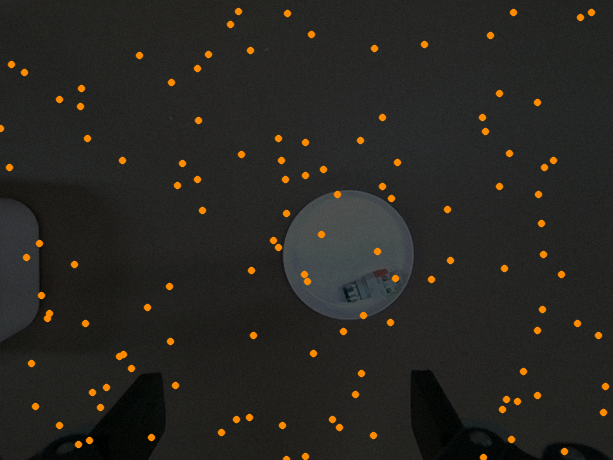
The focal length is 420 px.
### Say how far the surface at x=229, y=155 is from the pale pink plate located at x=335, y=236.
19 cm.

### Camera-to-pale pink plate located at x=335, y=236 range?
60 cm.

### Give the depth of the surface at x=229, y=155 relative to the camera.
60 cm.

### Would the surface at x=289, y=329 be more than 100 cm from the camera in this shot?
No.

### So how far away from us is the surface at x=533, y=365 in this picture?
61 cm.

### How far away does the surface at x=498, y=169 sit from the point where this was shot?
59 cm.

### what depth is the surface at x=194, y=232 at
62 cm.

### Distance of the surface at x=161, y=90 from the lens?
60 cm.

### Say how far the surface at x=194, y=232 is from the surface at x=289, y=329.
20 cm.

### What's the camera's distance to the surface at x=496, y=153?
59 cm.

